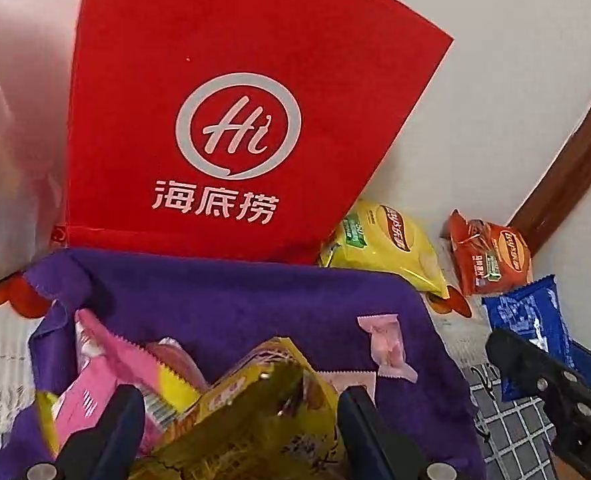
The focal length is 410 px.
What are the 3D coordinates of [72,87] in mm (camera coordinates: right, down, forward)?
(-130, -97, 210)

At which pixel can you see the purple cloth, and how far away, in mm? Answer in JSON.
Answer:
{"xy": [248, 300], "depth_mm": 355}

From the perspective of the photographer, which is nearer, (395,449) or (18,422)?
(395,449)

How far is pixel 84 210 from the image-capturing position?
0.910 ft

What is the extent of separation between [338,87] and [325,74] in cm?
1.4

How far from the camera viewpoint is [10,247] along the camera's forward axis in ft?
0.845

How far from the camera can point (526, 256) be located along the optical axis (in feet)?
1.958

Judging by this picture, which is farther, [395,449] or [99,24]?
[99,24]

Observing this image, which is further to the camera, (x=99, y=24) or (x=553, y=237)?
(x=553, y=237)

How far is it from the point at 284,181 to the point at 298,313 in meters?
0.126

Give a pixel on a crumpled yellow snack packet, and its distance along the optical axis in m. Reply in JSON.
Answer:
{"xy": [248, 447], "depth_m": 0.094}

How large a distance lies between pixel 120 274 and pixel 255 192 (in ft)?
0.409

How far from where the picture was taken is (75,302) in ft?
0.810

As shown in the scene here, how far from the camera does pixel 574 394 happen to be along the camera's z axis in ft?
0.415

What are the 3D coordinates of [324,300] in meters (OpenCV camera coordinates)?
(0.027, 0.057, 0.384)

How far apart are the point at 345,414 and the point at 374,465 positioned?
0.022 meters

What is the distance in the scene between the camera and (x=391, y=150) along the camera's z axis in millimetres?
484

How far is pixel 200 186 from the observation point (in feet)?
0.959

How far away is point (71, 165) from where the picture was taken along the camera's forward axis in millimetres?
248
